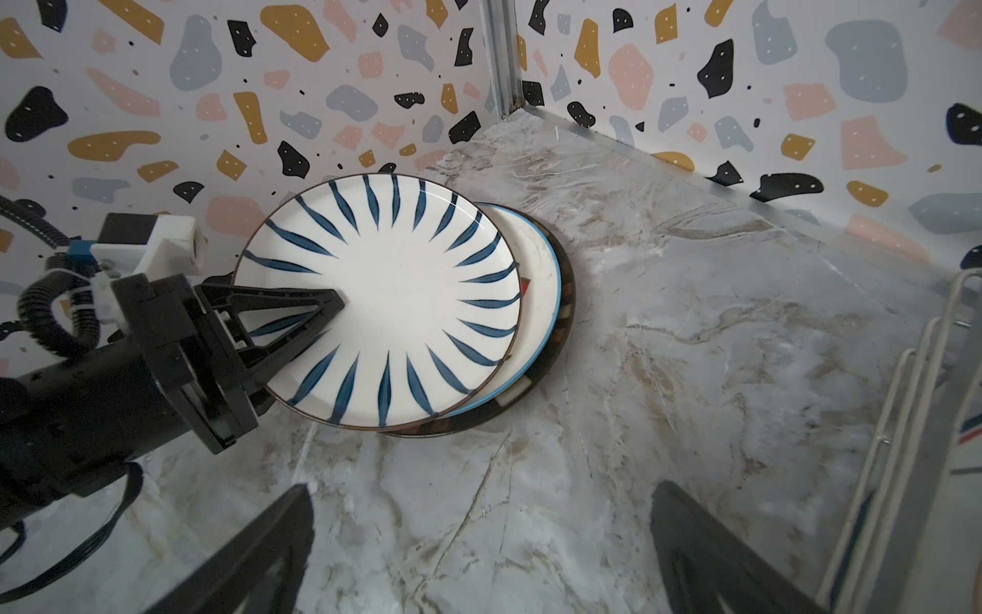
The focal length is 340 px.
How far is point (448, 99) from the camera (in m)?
0.501
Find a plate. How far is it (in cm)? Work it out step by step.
Location: (383, 237)
Edge pixels: (345, 177), (422, 420)
Apparent size = √((422 - 345)² + (420 - 177)²) = 255 px
True size ≈ 20.0 cm
Depth = focal length · true size / apparent size = 340 · 20.0 / 255 = 26.7 cm
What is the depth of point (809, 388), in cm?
22.2
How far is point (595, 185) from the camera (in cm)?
37.5
